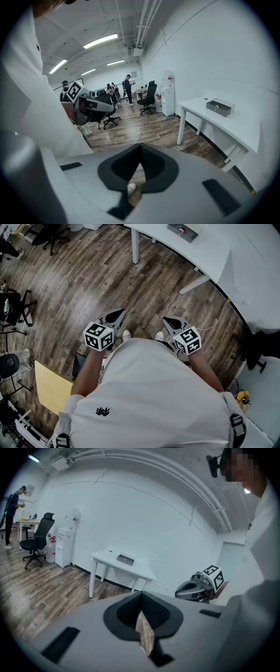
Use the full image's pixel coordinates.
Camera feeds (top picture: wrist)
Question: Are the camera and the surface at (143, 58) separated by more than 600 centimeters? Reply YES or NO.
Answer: NO

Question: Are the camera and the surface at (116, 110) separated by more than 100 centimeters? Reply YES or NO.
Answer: YES

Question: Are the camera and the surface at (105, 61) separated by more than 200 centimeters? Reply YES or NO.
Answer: YES

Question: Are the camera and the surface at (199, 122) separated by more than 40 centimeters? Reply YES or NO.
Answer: YES

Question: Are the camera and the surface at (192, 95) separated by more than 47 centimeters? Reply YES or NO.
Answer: YES

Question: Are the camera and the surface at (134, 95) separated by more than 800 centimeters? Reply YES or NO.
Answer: NO

